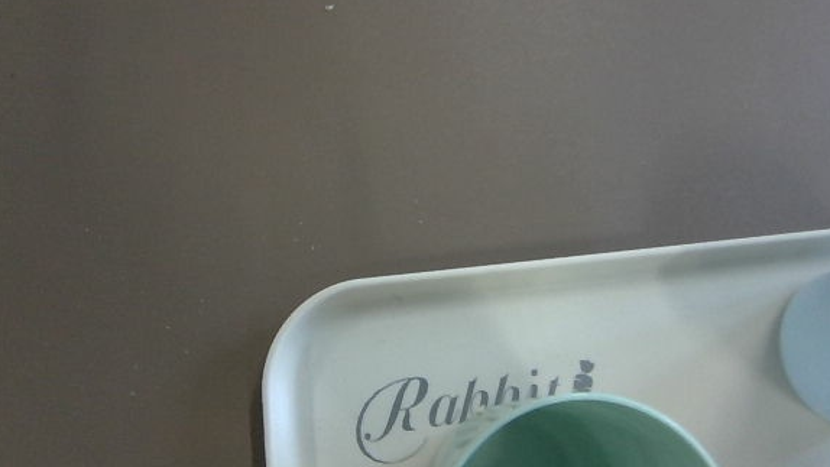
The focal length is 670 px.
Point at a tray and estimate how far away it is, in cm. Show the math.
Position in the image: (382, 362)
Opposite edges: (263, 379), (784, 379)
Apparent size = 784 − 263 = 521 px
True size ≈ 19.1 cm
Distance from the camera = focal length × true size ÷ apparent size = 670 × 19.1 ÷ 521 = 24.6 cm
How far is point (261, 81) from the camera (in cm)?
25.7
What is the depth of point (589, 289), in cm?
25.1
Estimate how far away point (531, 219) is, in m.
0.257
